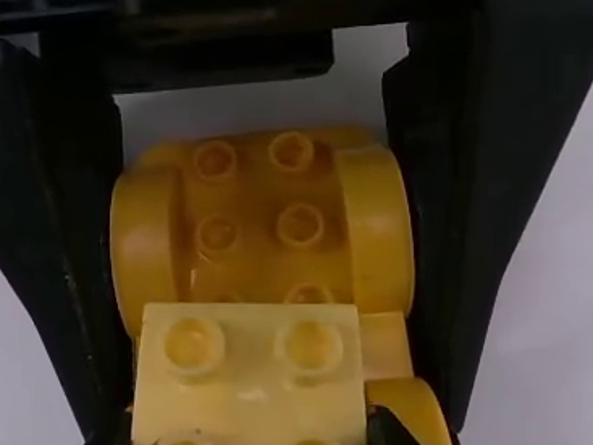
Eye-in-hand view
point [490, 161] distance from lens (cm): 9.6
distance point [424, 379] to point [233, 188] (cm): 4.8
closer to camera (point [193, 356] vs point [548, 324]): point [193, 356]
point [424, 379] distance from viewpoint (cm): 11.5
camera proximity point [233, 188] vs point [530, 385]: point [233, 188]
